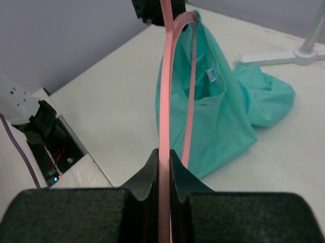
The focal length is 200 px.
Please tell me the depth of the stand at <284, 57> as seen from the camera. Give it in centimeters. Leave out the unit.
56.0
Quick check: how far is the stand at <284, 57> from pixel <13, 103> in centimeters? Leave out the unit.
67.9
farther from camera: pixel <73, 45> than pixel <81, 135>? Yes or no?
Yes.
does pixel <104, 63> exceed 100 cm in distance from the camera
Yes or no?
No.
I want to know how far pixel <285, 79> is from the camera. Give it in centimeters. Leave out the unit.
54.1
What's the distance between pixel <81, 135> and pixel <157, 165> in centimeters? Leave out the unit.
53.2
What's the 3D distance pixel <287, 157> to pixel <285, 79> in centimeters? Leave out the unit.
23.6
